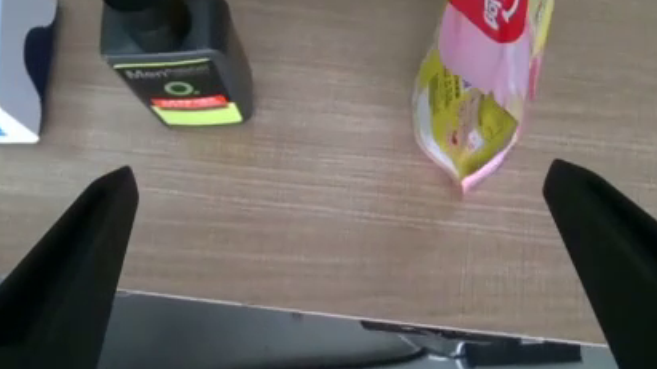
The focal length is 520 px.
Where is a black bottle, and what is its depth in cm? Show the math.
Position in the image: (168, 39)
Edges: (103, 54), (228, 15)
Size in pixels = sqrt((228 - 103)^2 + (54 - 15)^2) = 131 px
Physical size: about 6.6 cm
Distance from the camera = focal length * physical size / size in pixels = 520 * 6.6 / 131 = 26.2 cm
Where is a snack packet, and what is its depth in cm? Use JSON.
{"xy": [481, 63], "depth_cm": 25.9}
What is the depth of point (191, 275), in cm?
34.3
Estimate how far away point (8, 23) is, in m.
0.33
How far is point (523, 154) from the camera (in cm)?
35.3
